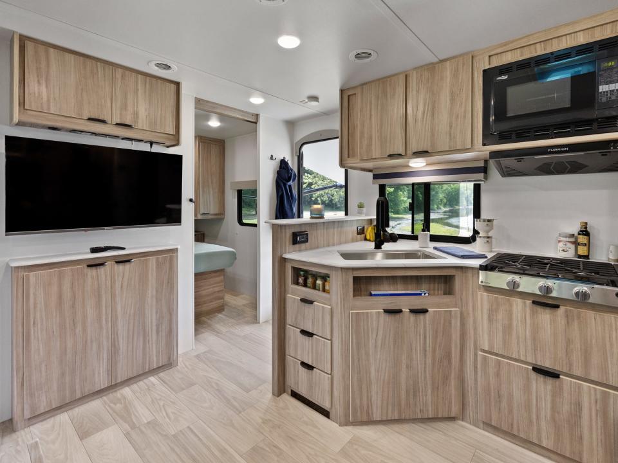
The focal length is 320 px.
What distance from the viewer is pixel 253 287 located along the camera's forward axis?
4773 mm

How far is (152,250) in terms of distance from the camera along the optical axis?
252 centimetres

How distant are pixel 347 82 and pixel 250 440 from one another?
270 cm

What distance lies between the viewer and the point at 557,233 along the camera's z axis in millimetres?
2270

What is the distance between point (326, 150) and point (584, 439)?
3.35 metres

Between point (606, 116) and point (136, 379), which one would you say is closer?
point (606, 116)

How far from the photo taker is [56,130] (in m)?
2.21

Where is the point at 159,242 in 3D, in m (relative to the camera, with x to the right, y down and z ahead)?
(-1.32, 0.10, 2.80)

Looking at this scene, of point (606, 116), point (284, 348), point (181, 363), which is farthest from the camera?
point (181, 363)

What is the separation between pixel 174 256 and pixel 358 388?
178 cm

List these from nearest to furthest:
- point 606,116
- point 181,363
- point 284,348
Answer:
point 606,116
point 284,348
point 181,363

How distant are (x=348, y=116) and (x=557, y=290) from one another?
1.99m

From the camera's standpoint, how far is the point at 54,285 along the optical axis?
2062 mm

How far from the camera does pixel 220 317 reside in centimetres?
393

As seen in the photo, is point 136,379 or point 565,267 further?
point 136,379

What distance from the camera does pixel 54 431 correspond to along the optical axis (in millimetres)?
1944

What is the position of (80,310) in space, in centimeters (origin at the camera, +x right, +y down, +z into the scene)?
(-157, 54, 217)

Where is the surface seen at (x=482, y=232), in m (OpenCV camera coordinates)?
(1.35, 0.01, 2.47)

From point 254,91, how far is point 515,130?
2123mm

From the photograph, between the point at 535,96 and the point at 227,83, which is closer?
the point at 535,96

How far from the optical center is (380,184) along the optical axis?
128 inches

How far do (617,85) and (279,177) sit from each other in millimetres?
2981

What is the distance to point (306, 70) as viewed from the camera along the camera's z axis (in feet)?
7.97
